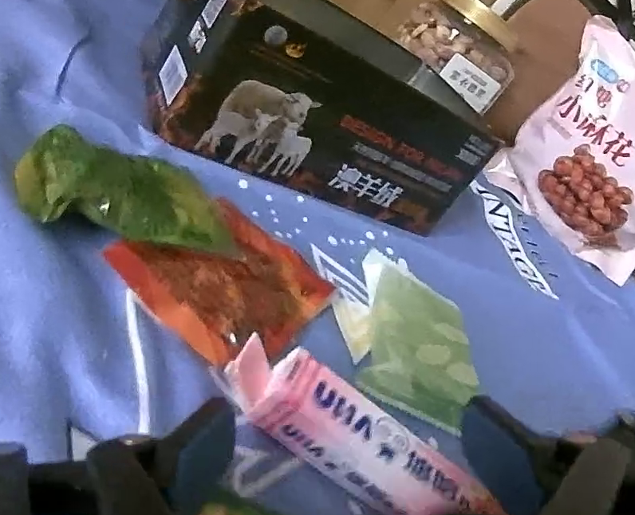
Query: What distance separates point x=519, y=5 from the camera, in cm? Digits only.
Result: 54.6
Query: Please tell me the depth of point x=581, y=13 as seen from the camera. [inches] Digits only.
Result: 21.9
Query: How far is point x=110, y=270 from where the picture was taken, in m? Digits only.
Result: 0.198
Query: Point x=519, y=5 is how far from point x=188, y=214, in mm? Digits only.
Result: 470
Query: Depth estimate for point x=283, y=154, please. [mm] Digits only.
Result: 309
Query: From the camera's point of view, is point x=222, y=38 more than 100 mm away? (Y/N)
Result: Y
